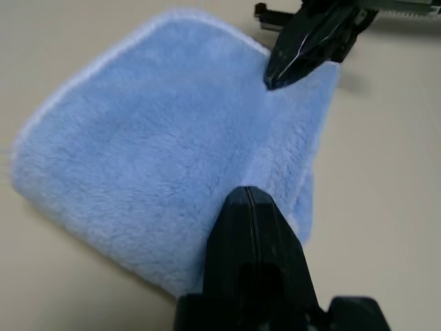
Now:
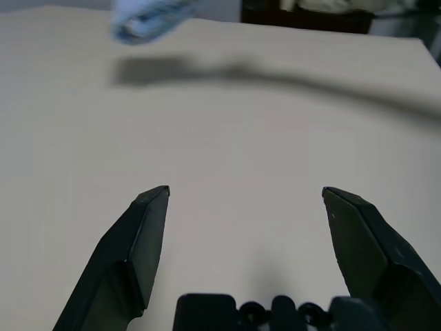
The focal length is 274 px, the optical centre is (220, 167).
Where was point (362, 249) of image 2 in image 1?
on the gripper
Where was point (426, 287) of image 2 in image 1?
on the gripper
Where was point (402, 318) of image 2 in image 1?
on the gripper
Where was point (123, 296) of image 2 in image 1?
on the gripper
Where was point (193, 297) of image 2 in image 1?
on the gripper
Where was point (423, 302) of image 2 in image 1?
on the gripper
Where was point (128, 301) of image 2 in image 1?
on the gripper
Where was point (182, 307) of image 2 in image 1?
on the gripper
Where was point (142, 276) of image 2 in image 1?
on the gripper
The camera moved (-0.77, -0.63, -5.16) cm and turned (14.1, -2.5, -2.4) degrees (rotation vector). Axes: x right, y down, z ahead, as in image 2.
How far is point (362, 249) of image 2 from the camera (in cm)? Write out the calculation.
Same point in image 1: it moves with the camera, so can't triangulate
Depth by eye ≈ 8.4 cm
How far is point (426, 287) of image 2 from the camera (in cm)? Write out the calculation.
Same point in image 1: it moves with the camera, so can't triangulate
Depth by eye ≈ 6.4 cm
